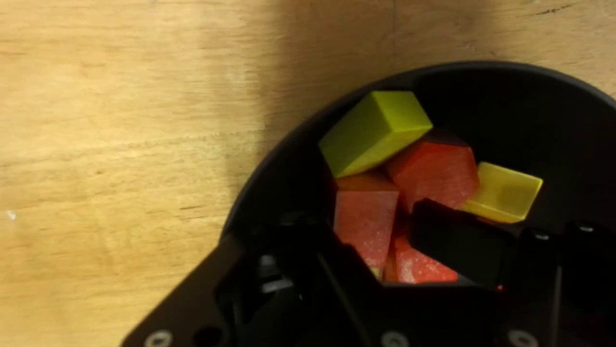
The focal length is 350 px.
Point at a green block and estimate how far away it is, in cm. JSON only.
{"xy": [386, 123], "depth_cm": 13.1}
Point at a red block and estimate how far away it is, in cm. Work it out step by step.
Location: (430, 169)
Edges: (401, 193), (473, 156)
Size in pixels = sqrt((473 - 401)**2 + (193 - 156)**2) = 81 px
Physical size ~ 3.3 cm
Depth = focal length * physical size / size in pixels = 350 * 3.3 / 81 = 14.3 cm
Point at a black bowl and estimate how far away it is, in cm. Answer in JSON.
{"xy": [533, 118], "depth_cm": 14.5}
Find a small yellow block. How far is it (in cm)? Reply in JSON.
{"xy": [501, 201], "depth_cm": 16.0}
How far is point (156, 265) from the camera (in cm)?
19.9
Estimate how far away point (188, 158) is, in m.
0.177
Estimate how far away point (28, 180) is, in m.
0.178
